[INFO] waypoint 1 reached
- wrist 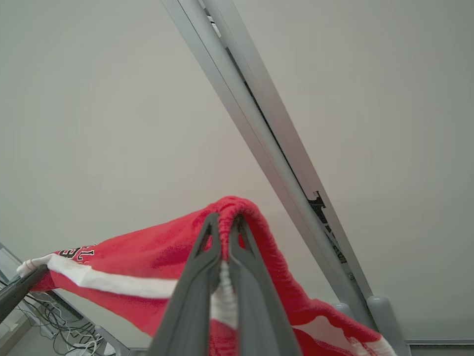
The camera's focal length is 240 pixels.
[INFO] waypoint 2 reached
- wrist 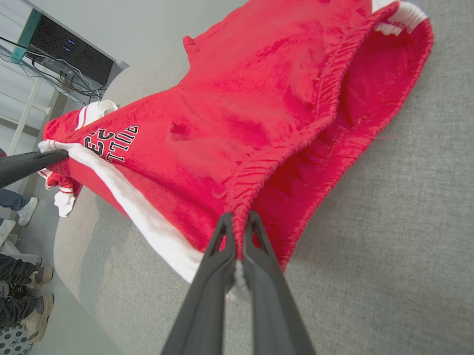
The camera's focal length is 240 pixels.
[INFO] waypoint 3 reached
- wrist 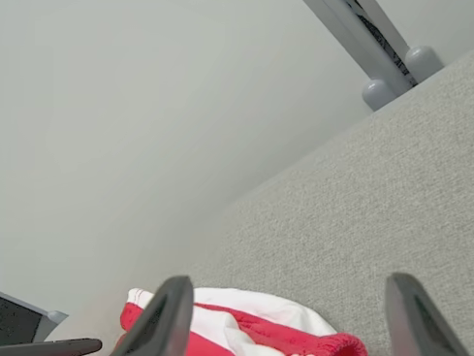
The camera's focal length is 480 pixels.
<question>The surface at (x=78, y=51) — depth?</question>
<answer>27.7 inches</answer>
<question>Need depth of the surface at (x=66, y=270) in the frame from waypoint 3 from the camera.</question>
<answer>42.6 inches</answer>
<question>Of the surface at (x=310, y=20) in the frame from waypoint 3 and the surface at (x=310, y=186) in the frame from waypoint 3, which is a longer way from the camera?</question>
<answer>the surface at (x=310, y=20) in the frame from waypoint 3</answer>
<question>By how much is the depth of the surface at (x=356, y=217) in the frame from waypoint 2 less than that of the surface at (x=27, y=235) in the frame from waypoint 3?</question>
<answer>33.1 inches</answer>
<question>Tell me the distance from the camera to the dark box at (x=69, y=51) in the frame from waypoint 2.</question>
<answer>57.0 inches</answer>
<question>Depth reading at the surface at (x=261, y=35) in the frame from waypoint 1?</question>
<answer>11.8 inches</answer>
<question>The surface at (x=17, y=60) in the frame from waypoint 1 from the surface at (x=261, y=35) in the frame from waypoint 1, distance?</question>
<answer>17.6 inches</answer>
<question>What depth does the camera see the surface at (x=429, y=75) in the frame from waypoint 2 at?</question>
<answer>7.0 inches</answer>
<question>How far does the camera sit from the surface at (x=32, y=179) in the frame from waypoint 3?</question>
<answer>35.1 inches</answer>
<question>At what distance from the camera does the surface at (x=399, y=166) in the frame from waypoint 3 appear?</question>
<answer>13.2 inches</answer>
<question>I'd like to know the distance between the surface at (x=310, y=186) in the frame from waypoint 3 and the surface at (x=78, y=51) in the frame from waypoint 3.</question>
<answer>17.6 inches</answer>
